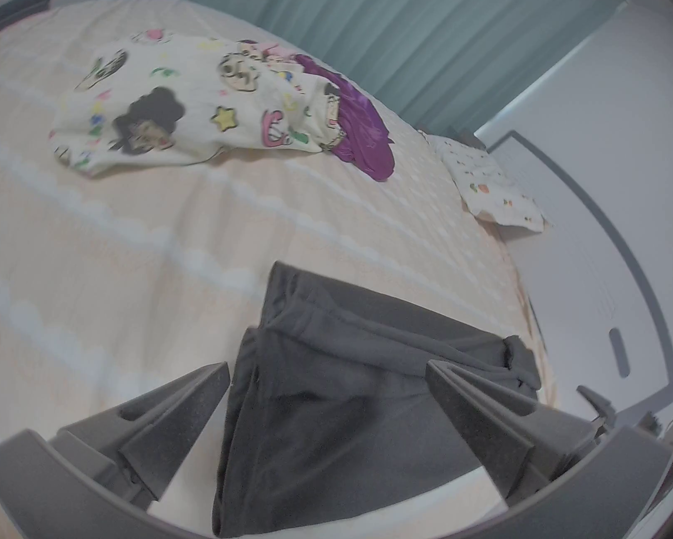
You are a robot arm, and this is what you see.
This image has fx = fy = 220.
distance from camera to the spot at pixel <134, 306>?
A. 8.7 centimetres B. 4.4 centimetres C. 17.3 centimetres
A
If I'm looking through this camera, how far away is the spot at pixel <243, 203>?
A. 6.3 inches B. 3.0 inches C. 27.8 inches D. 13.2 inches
A
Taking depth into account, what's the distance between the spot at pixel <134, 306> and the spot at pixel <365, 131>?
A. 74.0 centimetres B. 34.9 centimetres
B
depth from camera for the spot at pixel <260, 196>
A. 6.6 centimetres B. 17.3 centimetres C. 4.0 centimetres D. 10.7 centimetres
B
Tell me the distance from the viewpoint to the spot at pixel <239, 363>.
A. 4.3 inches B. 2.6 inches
A
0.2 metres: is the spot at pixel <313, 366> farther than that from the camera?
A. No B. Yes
A
